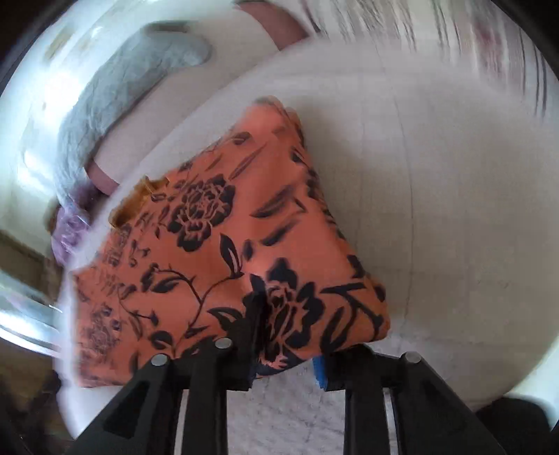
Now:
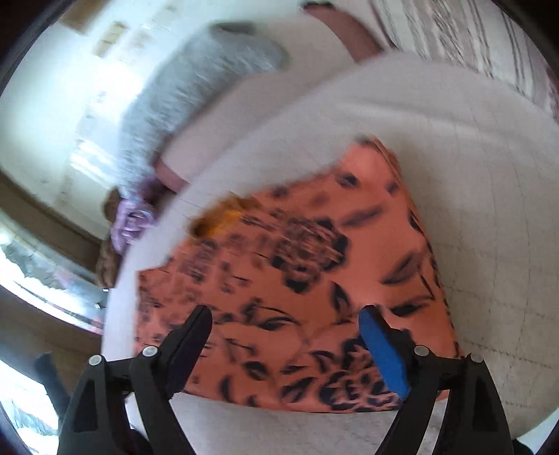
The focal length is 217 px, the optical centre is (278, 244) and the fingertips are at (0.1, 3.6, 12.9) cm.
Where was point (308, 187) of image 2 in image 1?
[209, 155]
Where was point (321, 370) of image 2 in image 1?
[221, 328]
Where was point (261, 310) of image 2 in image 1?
[157, 275]
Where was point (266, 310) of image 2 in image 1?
[162, 274]
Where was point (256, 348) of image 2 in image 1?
[157, 315]
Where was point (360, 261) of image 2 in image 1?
[243, 205]
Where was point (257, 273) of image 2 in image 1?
[156, 241]
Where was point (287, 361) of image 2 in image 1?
[188, 324]
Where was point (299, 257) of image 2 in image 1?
[195, 217]
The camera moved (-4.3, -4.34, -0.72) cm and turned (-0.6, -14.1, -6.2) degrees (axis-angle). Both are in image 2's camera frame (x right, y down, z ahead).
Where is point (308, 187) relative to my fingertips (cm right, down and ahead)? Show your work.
Match in image 1: (209, 155)
Lens distortion: too large to triangulate
Depth ≈ 22.8 cm
Right of the camera ≈ 3.2 cm
Down from the camera ≈ -6.2 cm
From the fingertips = (right, down, depth) - fingertips = (3.2, -6.2, 22.8) - (0.1, 3.6, 12.9) = (3.1, -9.8, 9.9) cm
Is that point where the fingertips would close? no
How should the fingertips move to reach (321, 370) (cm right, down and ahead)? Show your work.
Match in image 1: (221, 328)
Lens distortion: too large to triangulate
Depth ≈ 12.6 cm
Right of the camera ≈ 2.9 cm
Down from the camera ≈ 8.5 cm
From the fingertips = (right, down, depth) - fingertips = (2.9, 8.5, 12.6) - (0.1, 3.6, 12.9) = (2.8, 4.9, -0.3) cm
Is that point where the fingertips would close? no
